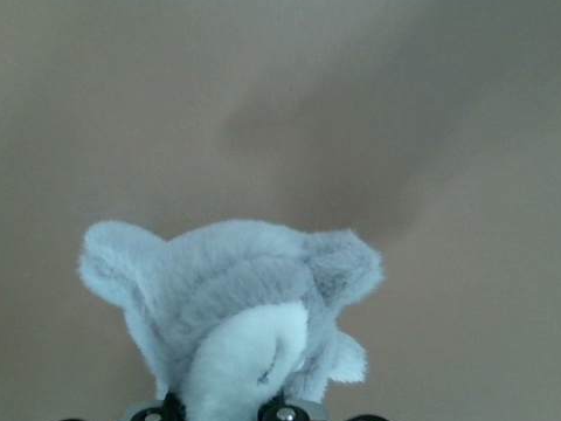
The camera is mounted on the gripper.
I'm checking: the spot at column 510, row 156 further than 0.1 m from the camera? yep
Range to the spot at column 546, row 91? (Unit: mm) 261 mm.
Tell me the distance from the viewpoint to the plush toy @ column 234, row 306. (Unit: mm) About 134 mm.
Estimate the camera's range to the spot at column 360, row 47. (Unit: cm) The camera is 25.4 cm from the spot at column 360, row 47.
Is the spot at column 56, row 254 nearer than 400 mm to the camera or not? yep
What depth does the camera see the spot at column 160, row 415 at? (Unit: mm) Approximately 116 mm.
